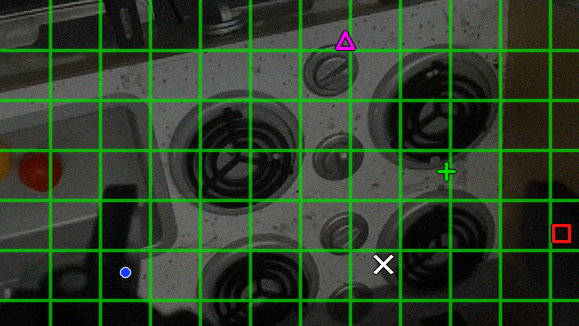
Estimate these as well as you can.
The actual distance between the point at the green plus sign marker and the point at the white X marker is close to 12cm.
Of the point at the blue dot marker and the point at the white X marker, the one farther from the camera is the point at the white X marker.
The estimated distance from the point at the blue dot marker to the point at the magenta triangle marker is 55cm.
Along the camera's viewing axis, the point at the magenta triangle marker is 65cm out.
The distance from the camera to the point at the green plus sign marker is 75cm.
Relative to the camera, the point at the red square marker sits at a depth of 15cm.
